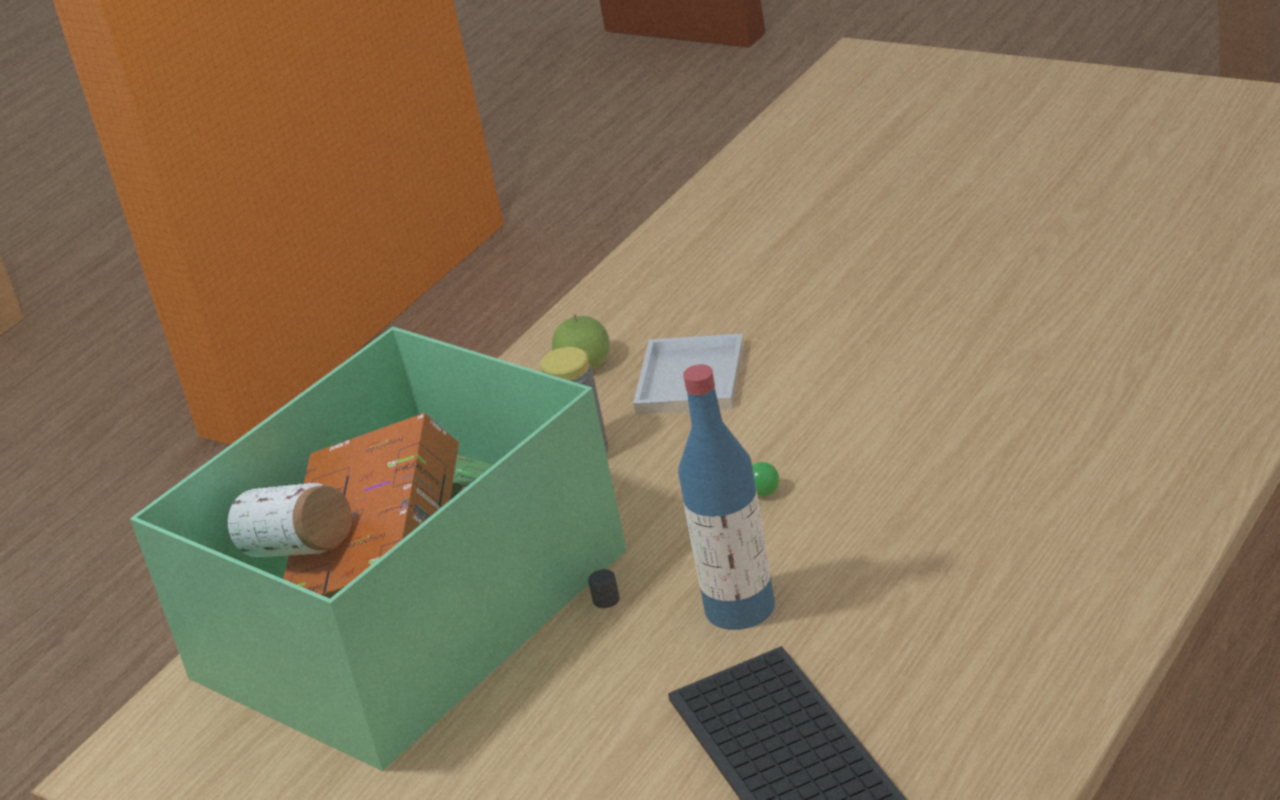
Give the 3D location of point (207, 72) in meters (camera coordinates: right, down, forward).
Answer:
(-0.726, -0.550, 3.694)

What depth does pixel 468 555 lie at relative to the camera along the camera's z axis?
224.5cm

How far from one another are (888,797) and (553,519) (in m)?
0.499

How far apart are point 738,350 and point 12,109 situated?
3.215m

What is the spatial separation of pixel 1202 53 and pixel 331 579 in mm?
2919

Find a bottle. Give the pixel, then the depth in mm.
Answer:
(723,513), 2229 mm

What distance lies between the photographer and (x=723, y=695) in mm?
2209

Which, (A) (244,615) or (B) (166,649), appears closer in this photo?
(A) (244,615)

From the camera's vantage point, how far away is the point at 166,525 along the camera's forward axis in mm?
2313

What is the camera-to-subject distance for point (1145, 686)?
214.3cm

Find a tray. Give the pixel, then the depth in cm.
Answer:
[671, 363], 276.0 cm

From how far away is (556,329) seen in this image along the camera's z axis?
2.768 meters

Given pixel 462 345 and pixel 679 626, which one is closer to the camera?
pixel 679 626

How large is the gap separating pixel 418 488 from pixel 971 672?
0.598m

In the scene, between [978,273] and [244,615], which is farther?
[978,273]

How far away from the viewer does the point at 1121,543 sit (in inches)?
91.61

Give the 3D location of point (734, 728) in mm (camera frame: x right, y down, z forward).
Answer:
(93, 323, 2162)

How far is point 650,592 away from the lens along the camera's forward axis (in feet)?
7.839

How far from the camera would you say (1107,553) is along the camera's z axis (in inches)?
91.22
